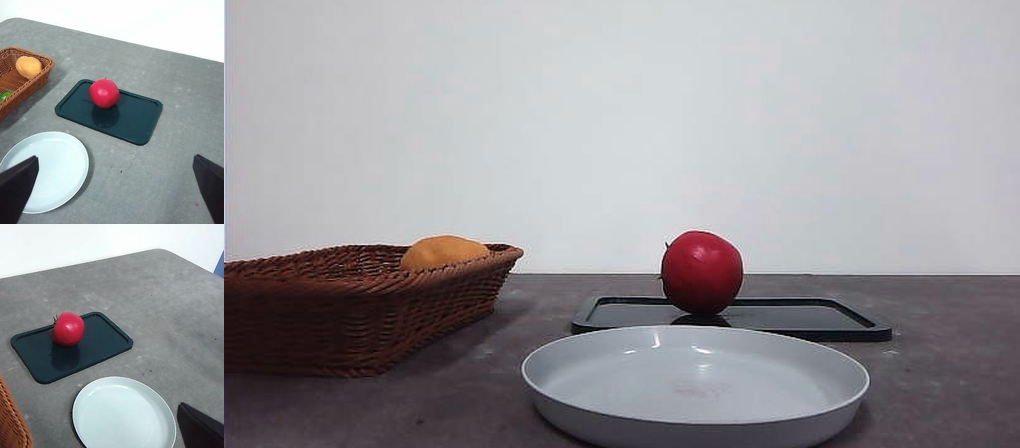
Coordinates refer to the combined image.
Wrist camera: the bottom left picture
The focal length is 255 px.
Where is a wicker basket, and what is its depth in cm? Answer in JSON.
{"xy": [7, 428], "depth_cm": 39.5}
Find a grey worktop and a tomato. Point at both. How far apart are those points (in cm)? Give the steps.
Grey worktop: at (170, 299), depth ≈ 84.1 cm
Tomato: at (69, 328), depth ≈ 57.1 cm
Difference in the image plane ≈ 33.7 cm
Depth difference = 84.1 - 57.1 = 27.0 cm
Straight-line distance = √(difference in the image plane² + depth difference²) = √(33.7² + 27.0²) = 43.2 cm
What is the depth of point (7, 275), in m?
0.820
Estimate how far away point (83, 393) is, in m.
0.498
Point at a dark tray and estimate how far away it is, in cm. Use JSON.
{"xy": [94, 345], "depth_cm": 62.0}
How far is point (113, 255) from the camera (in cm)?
104.1
